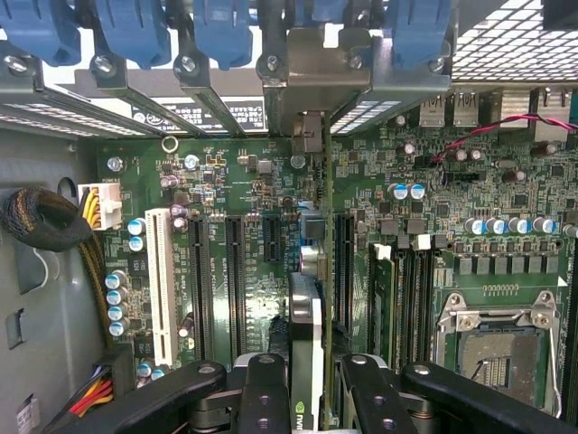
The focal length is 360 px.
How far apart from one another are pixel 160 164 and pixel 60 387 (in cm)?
12.2

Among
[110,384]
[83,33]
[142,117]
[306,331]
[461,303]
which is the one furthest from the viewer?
[461,303]

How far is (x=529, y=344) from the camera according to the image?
0.705 ft

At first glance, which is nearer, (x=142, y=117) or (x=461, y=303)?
(x=142, y=117)

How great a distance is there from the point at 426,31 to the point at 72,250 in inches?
7.37

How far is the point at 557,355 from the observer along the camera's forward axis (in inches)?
8.56

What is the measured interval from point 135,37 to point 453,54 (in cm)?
7.6

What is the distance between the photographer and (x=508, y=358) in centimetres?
21.5

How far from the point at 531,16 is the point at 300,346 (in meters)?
0.120

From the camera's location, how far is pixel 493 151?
0.201 meters

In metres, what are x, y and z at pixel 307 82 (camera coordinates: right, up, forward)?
(0.005, 0.034, 0.086)

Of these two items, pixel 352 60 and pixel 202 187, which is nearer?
pixel 352 60

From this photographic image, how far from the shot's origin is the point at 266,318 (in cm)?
20.8

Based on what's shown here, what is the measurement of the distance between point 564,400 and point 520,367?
38 mm

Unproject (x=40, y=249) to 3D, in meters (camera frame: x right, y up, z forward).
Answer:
(-0.099, -0.011, 0.141)

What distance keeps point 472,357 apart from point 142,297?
20.0cm

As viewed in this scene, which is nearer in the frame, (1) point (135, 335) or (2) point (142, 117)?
(2) point (142, 117)

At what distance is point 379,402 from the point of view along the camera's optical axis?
0.081m

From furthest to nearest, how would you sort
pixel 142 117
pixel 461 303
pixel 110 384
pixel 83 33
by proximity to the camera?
pixel 461 303, pixel 110 384, pixel 142 117, pixel 83 33

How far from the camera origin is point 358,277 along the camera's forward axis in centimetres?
20.6

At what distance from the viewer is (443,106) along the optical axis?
7.15 inches

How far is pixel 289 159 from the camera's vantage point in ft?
0.648

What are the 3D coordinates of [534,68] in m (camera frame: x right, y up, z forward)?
(0.100, 0.062, 0.142)
